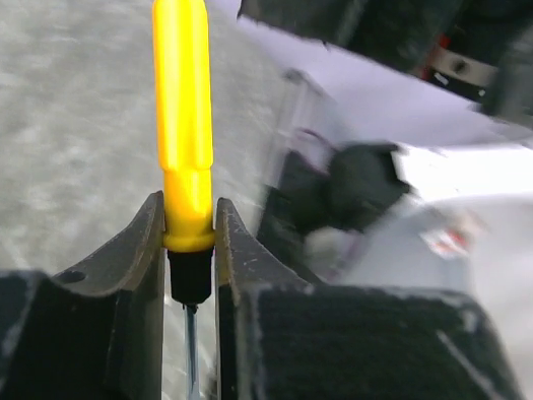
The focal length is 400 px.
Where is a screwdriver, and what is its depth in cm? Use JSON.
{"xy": [180, 24], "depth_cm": 11.8}
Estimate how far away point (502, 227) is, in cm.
88.6
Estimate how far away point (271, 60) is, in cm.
64.8
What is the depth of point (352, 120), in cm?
73.8
